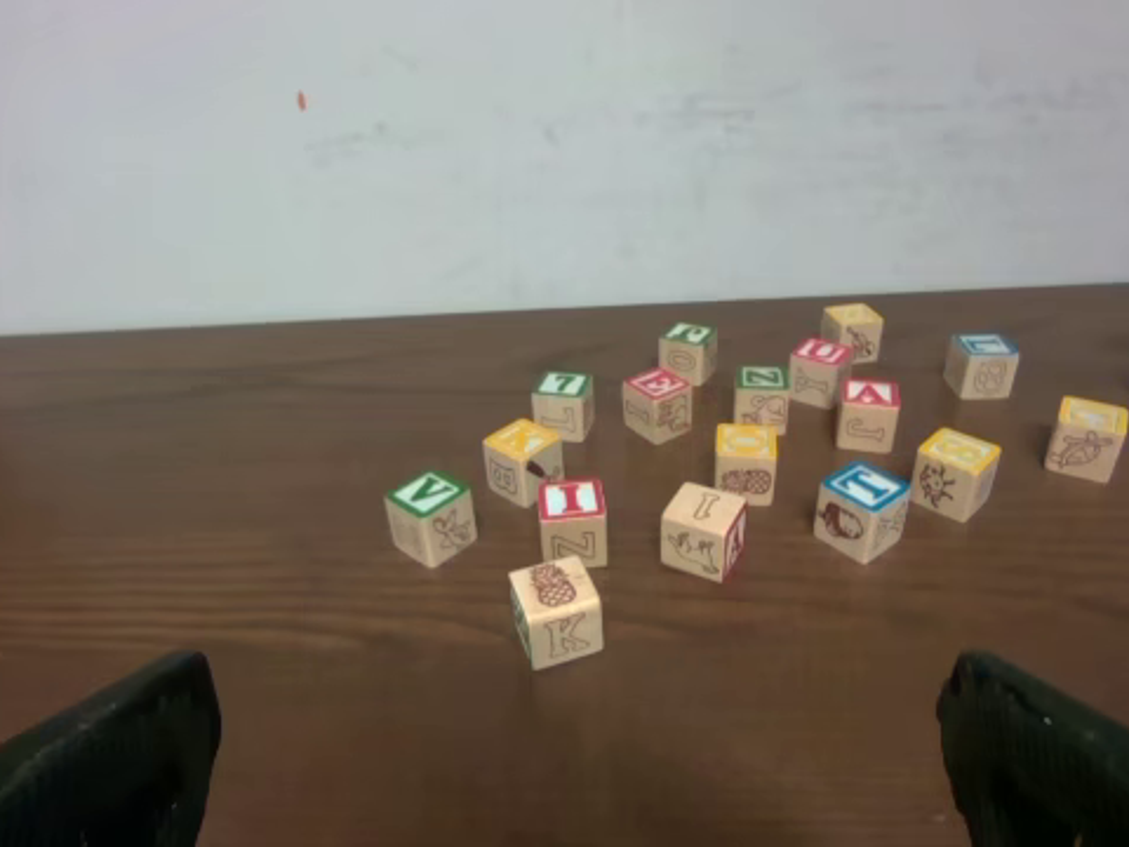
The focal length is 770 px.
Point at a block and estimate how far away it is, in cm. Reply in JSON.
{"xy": [699, 518], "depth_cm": 33.6}
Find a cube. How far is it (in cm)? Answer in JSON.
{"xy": [862, 495], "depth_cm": 34.1}
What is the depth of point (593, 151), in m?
0.563
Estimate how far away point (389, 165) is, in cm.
57.0
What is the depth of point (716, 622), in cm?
32.4
